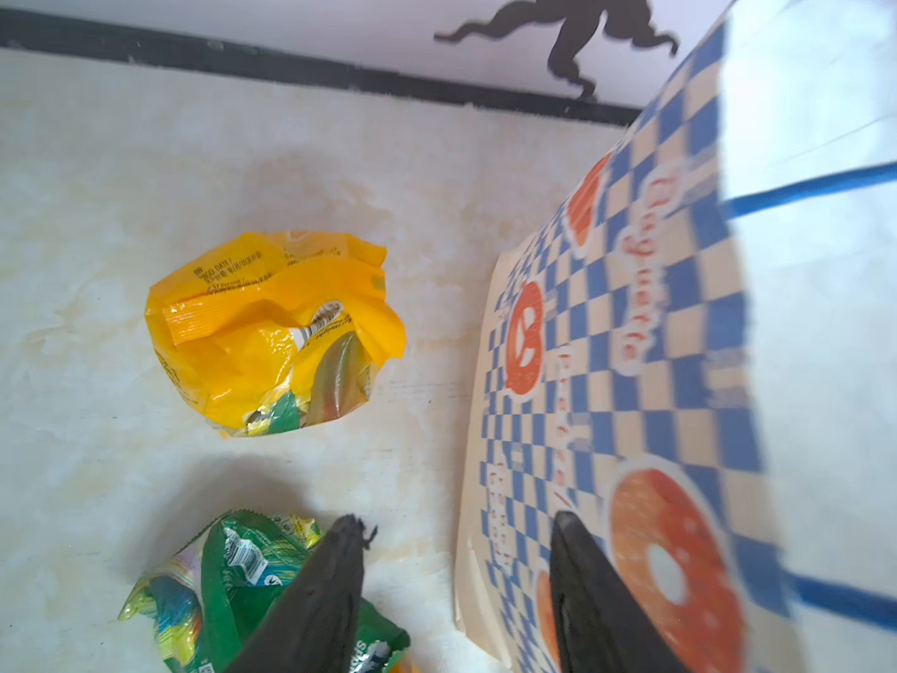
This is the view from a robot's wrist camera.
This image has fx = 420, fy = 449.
Depth of the orange-yellow packet at 274,324 from the viewer? Roughly is fine. Say it as you would aloud.

twenty centimetres

I need to line up with the orange-yellow packet at 274,324. How far sideways? Roughly is fine. Say it as you would aloud.

eight centimetres to the left

